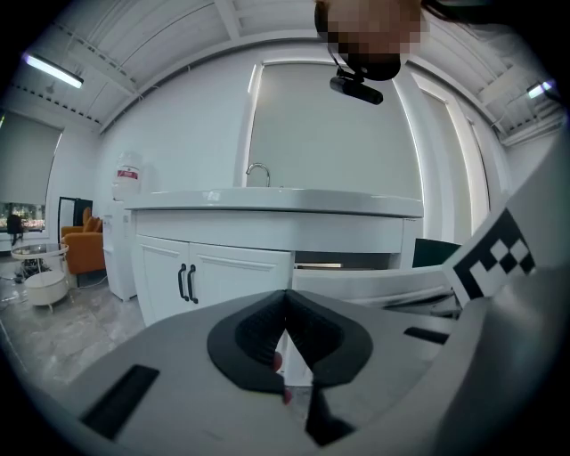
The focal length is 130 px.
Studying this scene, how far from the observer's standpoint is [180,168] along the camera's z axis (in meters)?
0.85

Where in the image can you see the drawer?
[374,280]

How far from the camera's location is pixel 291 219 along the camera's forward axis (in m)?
0.30

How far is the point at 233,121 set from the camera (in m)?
0.80

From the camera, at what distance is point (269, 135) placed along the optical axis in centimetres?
95.7

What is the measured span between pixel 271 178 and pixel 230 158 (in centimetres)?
32.0

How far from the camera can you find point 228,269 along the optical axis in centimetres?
31.9

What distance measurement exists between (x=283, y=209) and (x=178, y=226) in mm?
309

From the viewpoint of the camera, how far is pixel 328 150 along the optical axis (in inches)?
35.93

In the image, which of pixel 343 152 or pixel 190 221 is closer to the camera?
pixel 190 221

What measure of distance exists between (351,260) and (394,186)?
3.165 feet

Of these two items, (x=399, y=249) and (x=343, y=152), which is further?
(x=343, y=152)

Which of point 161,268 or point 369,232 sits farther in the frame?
point 161,268

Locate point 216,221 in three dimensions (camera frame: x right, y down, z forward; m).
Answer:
(-0.169, -0.011, 0.320)

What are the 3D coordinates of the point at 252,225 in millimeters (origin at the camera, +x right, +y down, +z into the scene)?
(-74, 0, 312)

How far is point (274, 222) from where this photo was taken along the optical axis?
30.7cm

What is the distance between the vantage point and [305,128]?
92.7 cm

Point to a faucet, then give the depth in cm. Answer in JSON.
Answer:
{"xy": [268, 180], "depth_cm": 73.0}

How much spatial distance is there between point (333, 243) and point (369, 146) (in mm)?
1062
